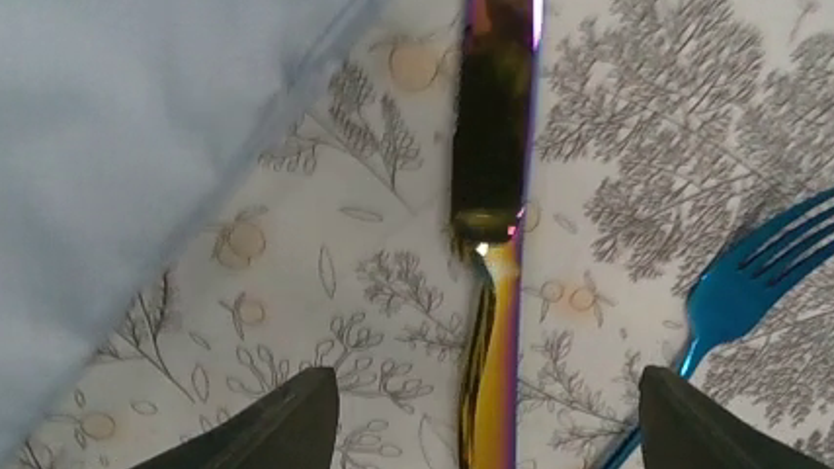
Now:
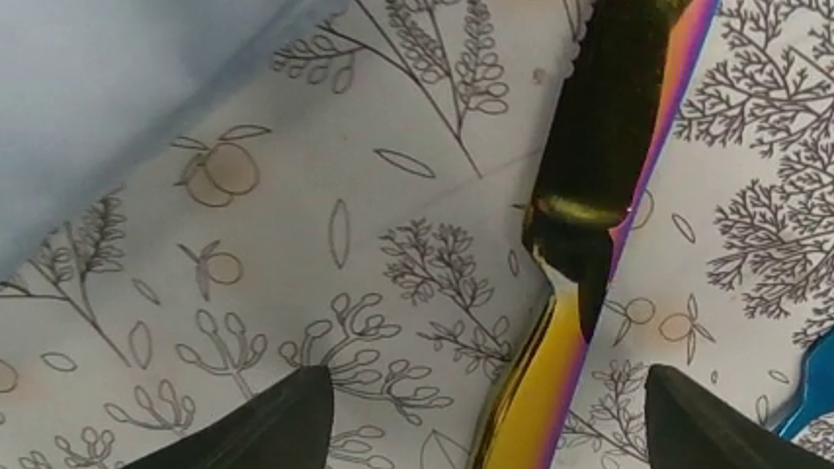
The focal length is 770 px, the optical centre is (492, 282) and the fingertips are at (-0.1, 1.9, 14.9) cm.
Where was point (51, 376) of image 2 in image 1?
[139, 420]
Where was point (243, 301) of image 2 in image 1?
[268, 336]
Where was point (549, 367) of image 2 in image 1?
[499, 347]
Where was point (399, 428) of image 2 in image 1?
[398, 418]
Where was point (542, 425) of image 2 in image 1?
[504, 396]
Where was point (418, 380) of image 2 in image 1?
[404, 375]
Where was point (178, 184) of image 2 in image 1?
[212, 258]
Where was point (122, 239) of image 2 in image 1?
[178, 304]
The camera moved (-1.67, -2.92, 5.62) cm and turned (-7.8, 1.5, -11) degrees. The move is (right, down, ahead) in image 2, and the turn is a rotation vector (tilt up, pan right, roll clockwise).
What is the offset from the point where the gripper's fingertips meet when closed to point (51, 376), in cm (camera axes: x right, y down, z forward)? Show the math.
Same point in image 1: (139, 420)
Lens distortion: small
With the camera's turn undone = (139, 420) rotated by (7.8, -1.5, 11) degrees = (108, 244)
Parallax in y = 244 - 376 = -132 px
Pixels from centre = 244 - 282 = -38 px
Depth = (focal length * move down - pixels from centre * move ahead) / parallax = (770 * (-2.92) - (-38) * 5.62) / (-132) = (-2248.4 - (-213.56)) / (-132) = -2034.84 / (-132) = 15.4 cm
Right of the camera = (x - centre x) * depth / focal length = (51 - 492) * 15.4 / 770 = -8.8 cm
Down from the camera = (y - centre y) * depth / focal length = (376 - 282) * 15.4 / 770 = 1.9 cm
Offset = (right, down, depth) - fingertips = (-8.8, 1.9, 15.4) - (-0.1, 1.9, 14.9) = (-8.7, 0.0, 0.5) cm
Is that point where the fingertips would close? no
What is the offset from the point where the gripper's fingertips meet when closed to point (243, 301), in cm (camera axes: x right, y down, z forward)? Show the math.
Same point in image 1: (268, 336)
Lens distortion: small
With the camera's turn undone = (268, 336) rotated by (7.8, -1.5, 11) degrees = (249, 185)
Parallax in y = 185 - 301 = -116 px
Pixels from centre = 185 - 282 = -97 px
Depth = (focal length * move down - pixels from centre * move ahead) / parallax = (770 * (-2.92) - (-97) * 5.62) / (-116) = (-2248.4 - (-545.14)) / (-116) = -1703.26 / (-116) = 14.7 cm
Right of the camera = (x - centre x) * depth / focal length = (243 - 492) * 14.7 / 770 = -4.8 cm
Down from the camera = (y - centre y) * depth / focal length = (301 - 282) * 14.7 / 770 = 0.4 cm
Offset = (right, down, depth) - fingertips = (-4.8, 0.4, 14.7) - (-0.1, 1.9, 14.9) = (-4.7, -1.5, -0.2) cm
Is that point where the fingertips would close? maybe
